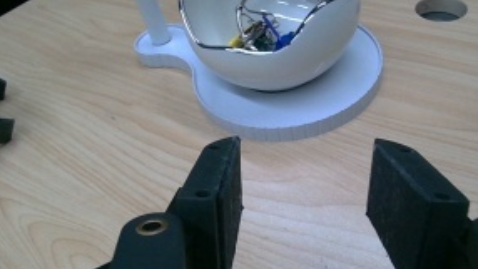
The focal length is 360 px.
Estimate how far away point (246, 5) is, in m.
0.313
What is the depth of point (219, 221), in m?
0.078
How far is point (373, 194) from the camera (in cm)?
10.4
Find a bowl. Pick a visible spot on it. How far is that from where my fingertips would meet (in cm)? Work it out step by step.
Where the fingertips would meet: pixel (305, 176), depth: about 11.2 cm
Bowl: pixel (268, 5), depth: about 31.7 cm
Ahead = object depth - fingertip depth = 31.7 - 11.2 = 20.5 cm
Right of the fingertips: about -1.6 cm
Down from the fingertips: about -13.7 cm
Distance = sqrt(ahead^2 + right^2 + down^2) = sqrt(20.5^2 + (-1.6)^2 + (-13.7)^2) = 24.7 cm
